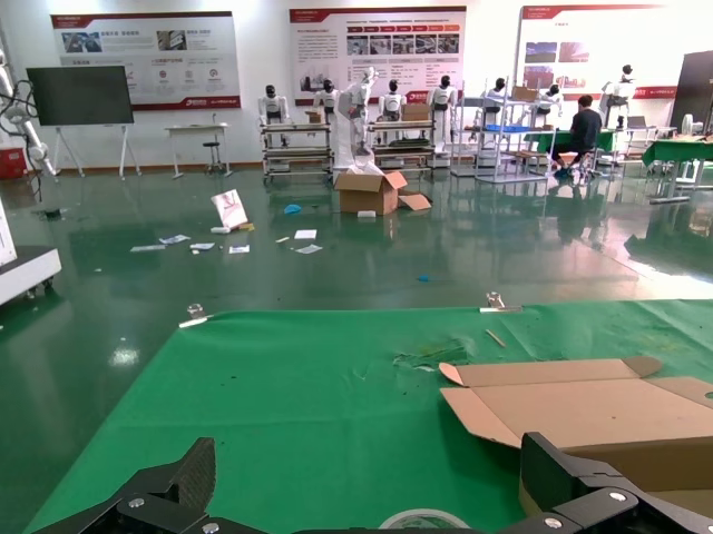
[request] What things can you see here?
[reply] Cardboard boxes, green cloth, robots, posters, a screen, scattered papers, a seated person
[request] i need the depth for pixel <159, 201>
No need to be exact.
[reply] Approximately 4.8 m.
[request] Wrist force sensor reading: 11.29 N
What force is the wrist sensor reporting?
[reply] 11.29 N
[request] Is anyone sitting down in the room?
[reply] Yes, a person in dark clothes is sitting near the back.
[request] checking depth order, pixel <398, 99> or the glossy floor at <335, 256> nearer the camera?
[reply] The glossy floor at <335, 256>.
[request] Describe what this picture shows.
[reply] A robot's gripper jaws reach over a green-covered table with a flattened cardboard box, in a large room with litter on the floor and several white robots near the back wall.
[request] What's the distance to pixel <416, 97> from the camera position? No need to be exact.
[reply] Approximately 5.9 m.
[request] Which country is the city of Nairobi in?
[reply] Nairobi is in Kenya.
